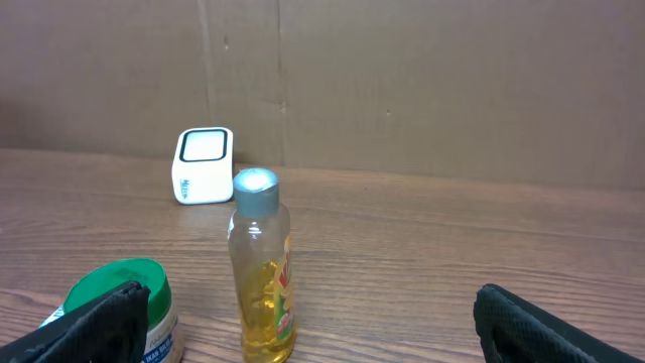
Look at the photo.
Moving straight along its axis, the tool tip reaches the level of the yellow bottle located at 260,223 after 12.0 centimetres.
Measured against the claw, the yellow bottle located at 260,223 lies left.
